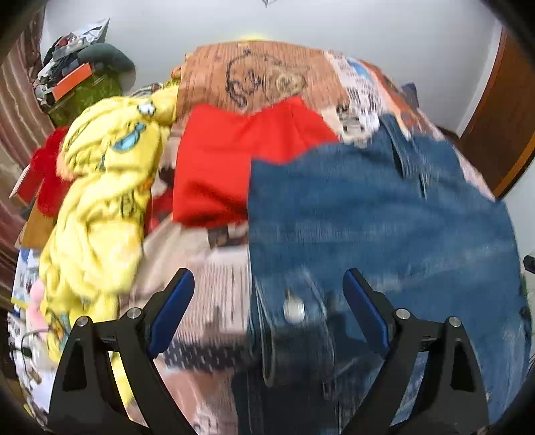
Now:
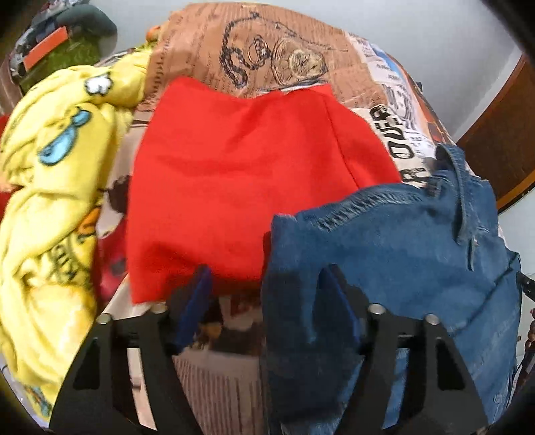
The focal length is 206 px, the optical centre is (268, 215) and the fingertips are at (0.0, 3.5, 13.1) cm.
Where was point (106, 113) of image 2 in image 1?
[155, 126]
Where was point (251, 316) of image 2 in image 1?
[245, 227]
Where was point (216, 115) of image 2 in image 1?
[226, 128]
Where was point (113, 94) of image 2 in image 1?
[156, 115]
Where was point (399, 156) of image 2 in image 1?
[353, 134]
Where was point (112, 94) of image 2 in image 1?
[156, 115]
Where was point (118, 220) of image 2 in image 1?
[165, 187]
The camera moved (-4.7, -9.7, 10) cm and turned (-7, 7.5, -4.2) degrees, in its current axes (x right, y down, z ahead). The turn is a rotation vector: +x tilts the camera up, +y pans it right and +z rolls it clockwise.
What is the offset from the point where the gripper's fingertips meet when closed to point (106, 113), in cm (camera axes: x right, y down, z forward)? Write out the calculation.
Match in image 1: (155, 126)
Lens distortion: noticeable, but triangulation still works here
Without the rotation = (155, 126) rotated by (7, -7.5, 4.2) degrees = (116, 74)
Disparity in y = 74 - 113 = -39 px
Pixels from centre = 74 - 215 = -141 px
Depth = (focal length * move down - pixels from centre * move ahead) / disparity = (206 * (-9.7) - (-141) * 10) / (-39) = (-1998.2 - (-1410)) / (-39) = -588.2 / (-39) = 15.1 cm
Right of the camera: about -17.7 cm
Down from the camera: about -11.2 cm
Offset = (right, down, depth) - fingertips = (-17.7, -11.2, 15.1) - (0.0, 3.5, 13.1) = (-17.7, -14.7, 2.0) cm
Between the fingers? no
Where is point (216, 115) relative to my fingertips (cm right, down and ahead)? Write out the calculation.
Match in image 1: (226, 128)
Lens distortion: too large to triangulate
Estimated depth: about 19.4 cm
Right of the camera: about -5.5 cm
Down from the camera: about -10.5 cm
Offset = (right, down, depth) - fingertips = (-5.5, -10.5, 19.4) - (0.0, 3.5, 13.1) = (-5.5, -14.0, 6.3) cm
Between the fingers? no
